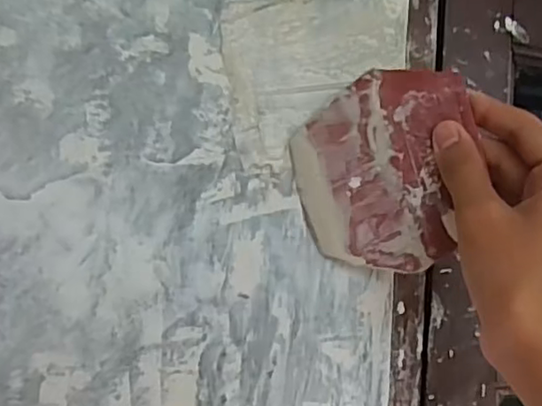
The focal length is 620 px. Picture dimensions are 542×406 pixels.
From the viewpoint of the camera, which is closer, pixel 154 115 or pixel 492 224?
pixel 492 224

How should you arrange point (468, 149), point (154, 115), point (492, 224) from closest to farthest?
point (492, 224) < point (468, 149) < point (154, 115)

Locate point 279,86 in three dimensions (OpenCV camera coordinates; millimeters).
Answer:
(6, -60, 331)

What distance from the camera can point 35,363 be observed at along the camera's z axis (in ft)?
0.98

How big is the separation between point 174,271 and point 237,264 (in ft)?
0.10

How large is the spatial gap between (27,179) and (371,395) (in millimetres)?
201

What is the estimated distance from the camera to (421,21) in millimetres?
384

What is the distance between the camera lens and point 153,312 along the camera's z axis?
1.020ft

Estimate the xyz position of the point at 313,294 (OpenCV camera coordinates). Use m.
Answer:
(0.023, 0.049, 0.328)

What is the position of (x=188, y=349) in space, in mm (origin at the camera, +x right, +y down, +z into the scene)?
(-41, 74, 313)

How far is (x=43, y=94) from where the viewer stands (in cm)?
30.9

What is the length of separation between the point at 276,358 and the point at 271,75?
147mm

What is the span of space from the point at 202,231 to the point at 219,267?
0.02 meters

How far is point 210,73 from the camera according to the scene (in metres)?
0.33

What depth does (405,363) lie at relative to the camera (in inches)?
14.37

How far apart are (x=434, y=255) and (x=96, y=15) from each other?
0.646ft

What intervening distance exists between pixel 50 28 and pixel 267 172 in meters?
0.12

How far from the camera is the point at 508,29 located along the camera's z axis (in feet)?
1.30

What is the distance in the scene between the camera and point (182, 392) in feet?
1.02

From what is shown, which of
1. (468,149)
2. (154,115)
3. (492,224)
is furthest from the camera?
(154,115)

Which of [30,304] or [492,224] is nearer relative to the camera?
[492,224]

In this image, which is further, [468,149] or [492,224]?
[468,149]

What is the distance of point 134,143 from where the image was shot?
31.5cm
